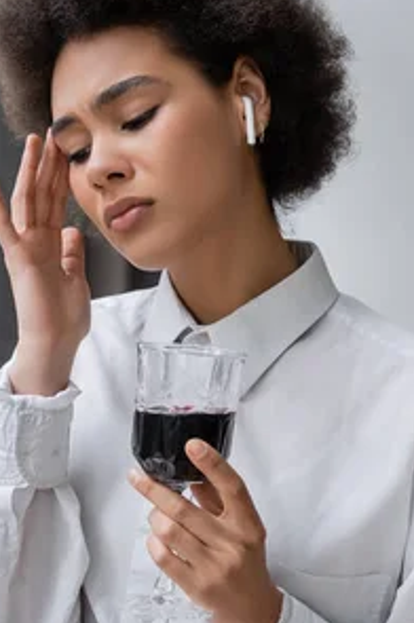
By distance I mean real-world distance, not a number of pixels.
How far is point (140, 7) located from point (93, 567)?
0.56 meters

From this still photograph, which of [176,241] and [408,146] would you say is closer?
[176,241]

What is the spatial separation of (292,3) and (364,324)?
13.7 inches

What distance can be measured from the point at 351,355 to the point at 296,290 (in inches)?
3.4

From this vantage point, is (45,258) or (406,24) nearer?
(45,258)

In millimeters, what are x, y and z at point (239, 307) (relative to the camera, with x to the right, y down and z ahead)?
(34, -4, 1556)

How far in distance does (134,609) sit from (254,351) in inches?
11.1

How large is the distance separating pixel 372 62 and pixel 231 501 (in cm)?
158

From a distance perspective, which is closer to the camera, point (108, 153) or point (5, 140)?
point (108, 153)

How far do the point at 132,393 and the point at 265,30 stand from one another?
0.40 metres

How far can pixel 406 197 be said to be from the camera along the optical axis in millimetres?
2685

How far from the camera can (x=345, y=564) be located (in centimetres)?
142

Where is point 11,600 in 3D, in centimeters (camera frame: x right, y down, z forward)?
(-19, 28, 146)

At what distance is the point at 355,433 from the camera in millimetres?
1461

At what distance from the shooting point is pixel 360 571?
1429 mm

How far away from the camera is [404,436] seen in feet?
4.68

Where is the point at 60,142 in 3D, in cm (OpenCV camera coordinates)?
(-15, -17, 149)

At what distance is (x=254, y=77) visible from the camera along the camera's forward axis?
60.4 inches

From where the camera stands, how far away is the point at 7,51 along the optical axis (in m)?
1.63

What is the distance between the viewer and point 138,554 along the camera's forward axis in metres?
1.46

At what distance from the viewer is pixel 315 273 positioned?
155cm
